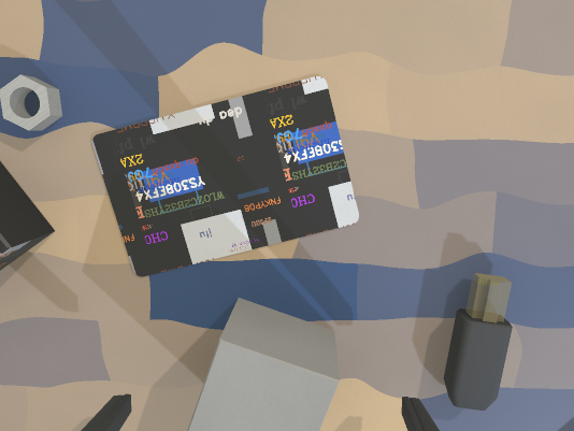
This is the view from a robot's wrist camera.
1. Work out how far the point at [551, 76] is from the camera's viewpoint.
~6.5 in
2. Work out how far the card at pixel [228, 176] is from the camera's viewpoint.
~7.0 in
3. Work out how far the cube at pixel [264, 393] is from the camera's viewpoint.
~5.9 in
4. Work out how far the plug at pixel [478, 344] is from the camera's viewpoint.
~6.7 in
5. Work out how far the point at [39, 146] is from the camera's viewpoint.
~7.1 in
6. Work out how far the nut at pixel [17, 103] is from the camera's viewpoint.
~6.8 in
